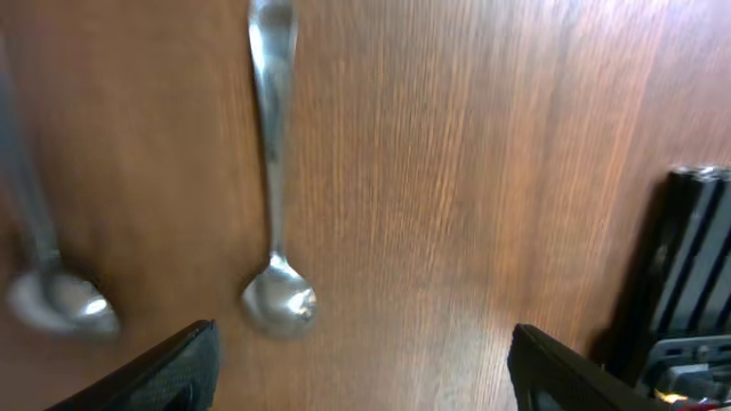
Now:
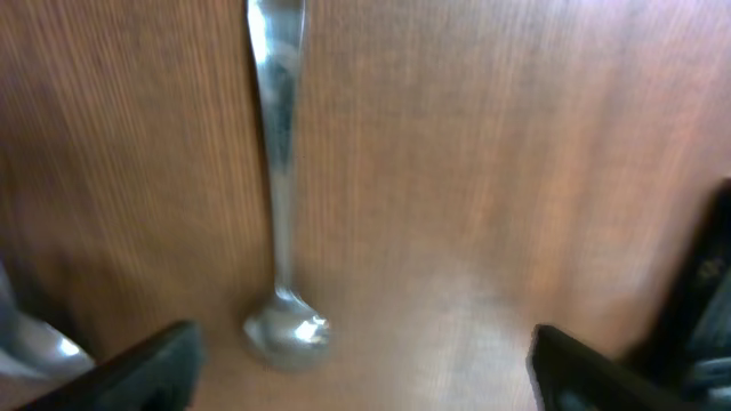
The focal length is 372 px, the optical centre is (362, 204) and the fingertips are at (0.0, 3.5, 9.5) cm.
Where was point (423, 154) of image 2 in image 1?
[395, 143]
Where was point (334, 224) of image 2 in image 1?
[321, 204]
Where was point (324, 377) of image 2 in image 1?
[312, 347]
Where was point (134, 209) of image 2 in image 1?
[155, 186]
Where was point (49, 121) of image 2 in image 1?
[92, 112]
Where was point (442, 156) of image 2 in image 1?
[413, 146]
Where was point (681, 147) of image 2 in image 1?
[625, 141]
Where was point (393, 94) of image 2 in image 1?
[368, 92]
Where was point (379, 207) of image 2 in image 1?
[359, 189]
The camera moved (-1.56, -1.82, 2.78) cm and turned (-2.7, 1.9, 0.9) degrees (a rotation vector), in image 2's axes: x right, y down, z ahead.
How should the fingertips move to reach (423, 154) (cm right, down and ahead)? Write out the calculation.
Same point in image 1: (395, 143)
Lens distortion: small
With the camera's turn undone = (395, 143) rotated by (2.7, -1.9, -0.9) degrees = (382, 125)
Shift in x = 382 - 423 = -41 px
Pixels from centre = 382 - 362 = 20 px
Depth = (focal length × move right - pixels from centre × move ahead) / shift = (372 × (-1.56) - 20 × 2.78) / (-41) = (-580.32 - 55.6) / (-41) = -635.92 / (-41) = 15.5 cm
Right of the camera = (x - centre x) × depth / focal length = (423 - 362) × 15.5 / 372 = 2.5 cm
Down from the camera = (y - centre y) × depth / focal length = (154 - 204) × 15.5 / 372 = -2.1 cm
Offset = (right, down, depth) - fingertips = (2.5, -2.1, 15.5) - (0.0, 3.5, 9.5) = (2.5, -5.6, 6.0) cm
If I closed now, would that point be between the fingertips? no
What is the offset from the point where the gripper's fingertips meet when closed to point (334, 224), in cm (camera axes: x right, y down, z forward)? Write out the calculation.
Same point in image 1: (321, 204)
Lens distortion: small
With the camera's turn undone = (321, 204) rotated by (2.7, -1.9, -0.9) degrees = (308, 187)
Shift in y = 187 - 224 = -37 px
Pixels from centre = 187 - 204 = -17 px
Depth = (focal length × move down - pixels from centre × move ahead) / shift = (372 × (-1.82) - (-17) × 2.78) / (-37) = (-677.04 - (-47.26)) / (-37) = -629.78 / (-37) = 17.0 cm
Right of the camera = (x - centre x) × depth / focal length = (334 - 362) × 17.0 / 372 = -1.3 cm
Down from the camera = (y - centre y) × depth / focal length = (224 - 204) × 17.0 / 372 = 0.9 cm
Offset = (right, down, depth) - fingertips = (-1.3, 0.9, 17.0) - (0.0, 3.5, 9.5) = (-1.3, -2.6, 7.5) cm
If I closed now, would that point be between the fingertips? no
